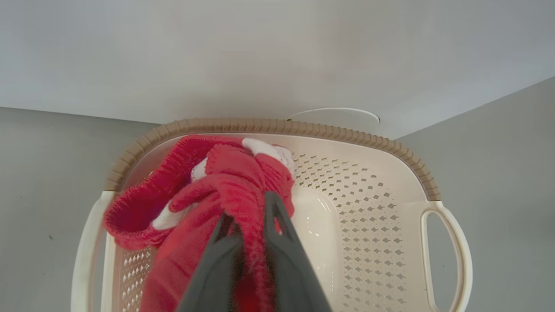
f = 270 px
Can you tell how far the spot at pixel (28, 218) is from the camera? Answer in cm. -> 25.4 centimeters
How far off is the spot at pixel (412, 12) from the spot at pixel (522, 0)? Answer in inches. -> 2.2 inches
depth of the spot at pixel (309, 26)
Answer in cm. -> 17.0 centimeters
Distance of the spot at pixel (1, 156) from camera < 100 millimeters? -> No
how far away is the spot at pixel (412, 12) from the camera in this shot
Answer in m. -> 0.163 meters
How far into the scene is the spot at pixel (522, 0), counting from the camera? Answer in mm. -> 154 millimeters
